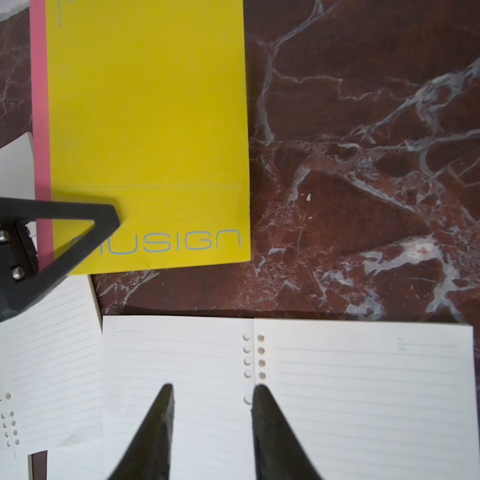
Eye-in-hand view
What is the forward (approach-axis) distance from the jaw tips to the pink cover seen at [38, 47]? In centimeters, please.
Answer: around 14.6 cm
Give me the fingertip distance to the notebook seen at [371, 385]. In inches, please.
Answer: around 6.6 in
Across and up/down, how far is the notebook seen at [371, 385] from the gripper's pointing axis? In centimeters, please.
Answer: right: 11.8 cm, then down: 9.3 cm
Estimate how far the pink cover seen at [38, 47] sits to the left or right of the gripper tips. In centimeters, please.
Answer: left: 11.6 cm
